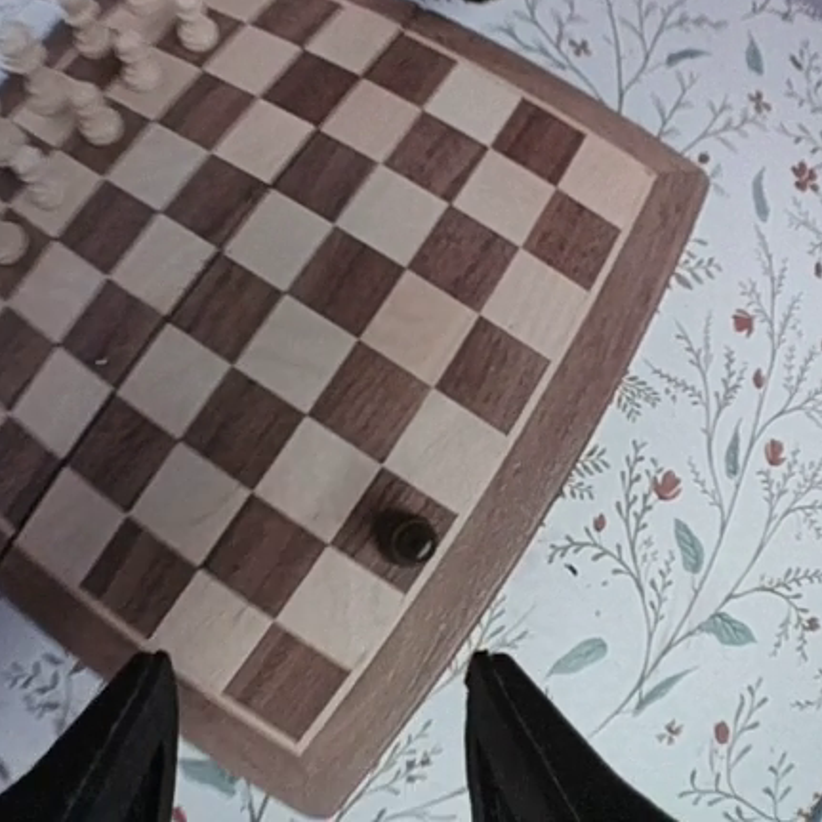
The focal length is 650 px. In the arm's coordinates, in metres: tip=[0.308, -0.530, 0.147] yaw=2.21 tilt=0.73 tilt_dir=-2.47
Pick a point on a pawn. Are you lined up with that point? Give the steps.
Pawn: pixel (195, 25)
Spot straight below the gripper: (333, 611)
Offset right in the picture: about -0.054 m
Offset up in the picture: about 0.223 m
Picture right, in the arm's axes = (cos(yaw), sin(yaw)) = (cos(2.21), sin(2.21)) = (-0.597, 0.803)
Picture up, in the arm's axes = (-sin(yaw), cos(yaw)) = (-0.803, -0.597)
Move = offset right * picture right + offset up * picture up = -0.054 * (-0.597, 0.803) + 0.223 * (-0.803, -0.597) = (-0.147, -0.176) m
Goal = tip + move = (0.308, -0.530) + (-0.147, -0.176) = (0.161, -0.706) m
Length of the move = sqrt((-0.147)^2 + (-0.176)^2) = 0.229 m
Lined up (within 0.02 m)? 0.229 >= 0.02, so no
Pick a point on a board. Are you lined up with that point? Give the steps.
Board: pixel (351, 287)
Spot straight below the gripper: (333, 611)
Offset right in the picture: about 0.008 m
Offset up in the picture: about 0.108 m
Picture right, in the arm's axes = (cos(yaw), sin(yaw)) = (cos(2.21), sin(2.21)) = (-0.597, 0.803)
Picture up, in the arm's axes = (-sin(yaw), cos(yaw)) = (-0.803, -0.597)
Move = offset right * picture right + offset up * picture up = 0.008 * (-0.597, 0.803) + 0.108 * (-0.803, -0.597) = (-0.092, -0.058) m
Goal = tip + move = (0.308, -0.530) + (-0.092, -0.058) = (0.216, -0.588) m
Length of the move = sqrt((-0.092)^2 + (-0.058)^2) = 0.109 m
Lined up (within 0.02 m)? 0.109 >= 0.02, so no
